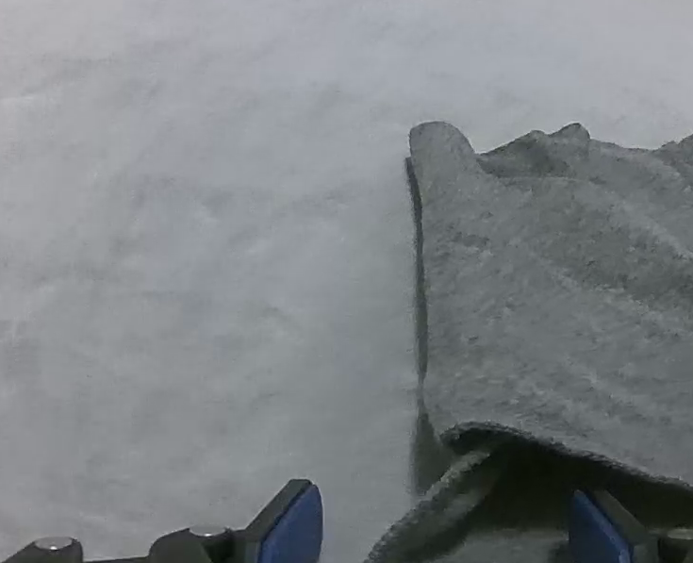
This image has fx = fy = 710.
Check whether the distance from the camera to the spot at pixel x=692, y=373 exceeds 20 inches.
No
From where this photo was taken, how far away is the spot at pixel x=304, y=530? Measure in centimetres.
It's roughly 12.7 centimetres from the lens.
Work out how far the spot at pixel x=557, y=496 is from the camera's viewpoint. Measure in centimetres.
Approximately 16.1 centimetres.
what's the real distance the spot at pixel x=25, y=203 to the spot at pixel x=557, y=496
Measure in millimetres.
About 185 millimetres.
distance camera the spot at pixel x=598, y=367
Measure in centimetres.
That's 17.8 centimetres.
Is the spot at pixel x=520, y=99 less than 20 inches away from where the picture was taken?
Yes
